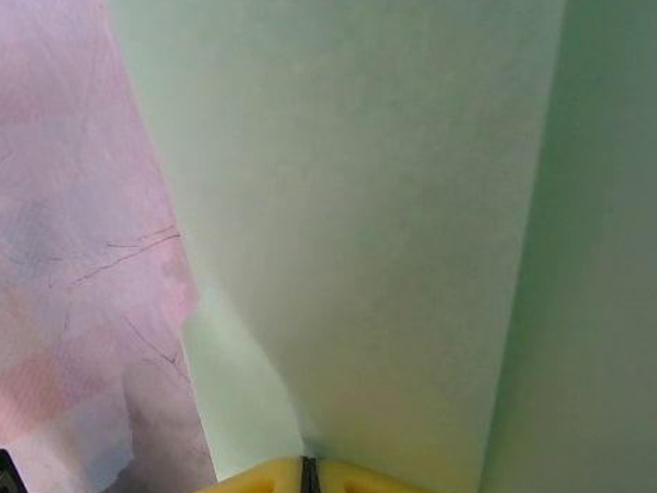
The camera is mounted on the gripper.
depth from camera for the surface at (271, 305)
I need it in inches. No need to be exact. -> 3 inches
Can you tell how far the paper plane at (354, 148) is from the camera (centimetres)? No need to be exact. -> 6 centimetres
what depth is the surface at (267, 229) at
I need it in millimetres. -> 75 millimetres
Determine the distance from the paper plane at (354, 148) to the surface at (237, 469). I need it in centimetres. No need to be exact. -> 7 centimetres
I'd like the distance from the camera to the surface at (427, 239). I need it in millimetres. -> 61 millimetres
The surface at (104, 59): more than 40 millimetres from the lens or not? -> Yes
